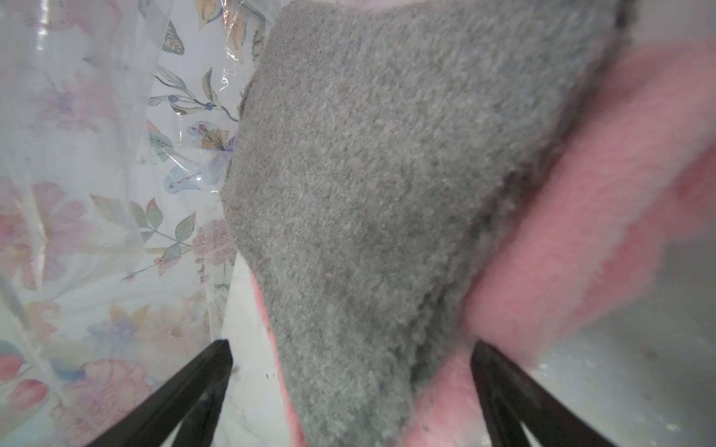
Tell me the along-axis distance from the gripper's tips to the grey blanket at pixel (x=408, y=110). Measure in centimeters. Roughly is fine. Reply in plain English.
The remaining forward travel before the fingers are even with the grey blanket at pixel (x=408, y=110) is 6 cm.
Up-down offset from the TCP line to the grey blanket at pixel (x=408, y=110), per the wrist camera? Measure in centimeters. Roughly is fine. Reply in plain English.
In tool coordinates, the vertical delta from the gripper's pointing axis to the grey blanket at pixel (x=408, y=110) is 8 cm up.
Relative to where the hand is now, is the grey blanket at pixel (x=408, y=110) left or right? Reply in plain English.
From the hand's current position, the grey blanket at pixel (x=408, y=110) is to the right.
